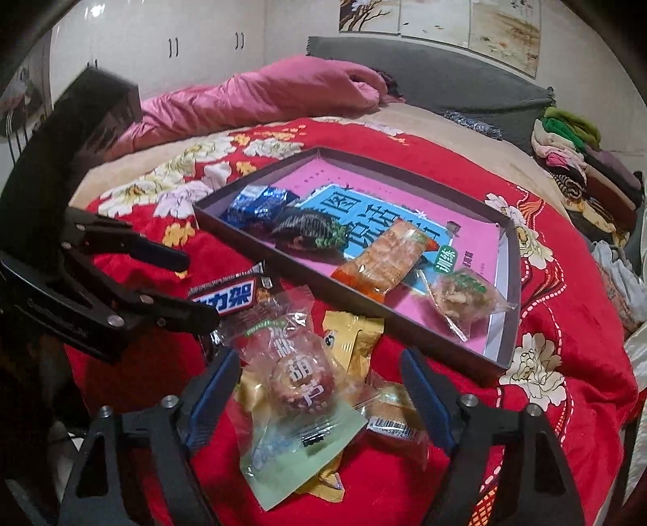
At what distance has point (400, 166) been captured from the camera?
38.3 centimetres

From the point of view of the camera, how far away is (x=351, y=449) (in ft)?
0.375

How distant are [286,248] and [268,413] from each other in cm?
14.5

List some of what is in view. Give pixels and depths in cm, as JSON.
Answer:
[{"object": "pink quilt", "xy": [259, 97], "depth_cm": 59.5}, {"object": "barcoded packet", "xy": [392, 417], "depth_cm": 10.9}, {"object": "yellow packet", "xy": [356, 336], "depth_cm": 14.0}, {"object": "red sweet", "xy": [299, 380], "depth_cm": 9.9}]

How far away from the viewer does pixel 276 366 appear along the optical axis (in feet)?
0.340

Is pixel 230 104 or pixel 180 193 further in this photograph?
pixel 230 104

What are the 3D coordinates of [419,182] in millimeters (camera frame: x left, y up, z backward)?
(-131, 134, -293)

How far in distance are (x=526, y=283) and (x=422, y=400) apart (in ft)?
0.681

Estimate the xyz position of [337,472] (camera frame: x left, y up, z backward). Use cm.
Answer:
(-0.9, -10.1, -10.5)

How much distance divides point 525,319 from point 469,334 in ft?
0.230

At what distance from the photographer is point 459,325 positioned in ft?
0.495

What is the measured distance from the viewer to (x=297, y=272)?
172mm

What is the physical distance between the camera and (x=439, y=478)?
95 mm

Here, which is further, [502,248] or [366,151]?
[366,151]

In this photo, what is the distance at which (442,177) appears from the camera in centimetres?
37.0

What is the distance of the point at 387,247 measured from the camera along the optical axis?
0.609ft

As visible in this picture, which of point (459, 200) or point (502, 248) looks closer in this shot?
point (502, 248)

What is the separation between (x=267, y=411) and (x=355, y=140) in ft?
1.666
